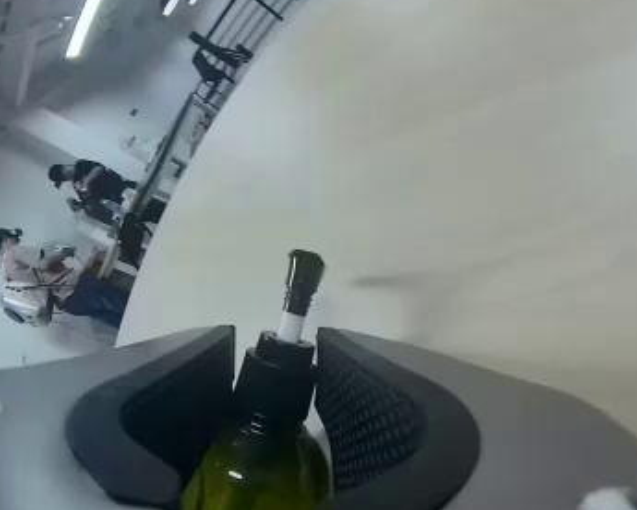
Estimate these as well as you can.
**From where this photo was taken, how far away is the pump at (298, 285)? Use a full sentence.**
The camera's distance to the pump at (298, 285) comes out to 11.0 centimeters.

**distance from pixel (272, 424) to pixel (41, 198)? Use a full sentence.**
Pixel (272, 424) and pixel (41, 198) are 307.6 centimeters apart.

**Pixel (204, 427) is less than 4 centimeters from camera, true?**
No.

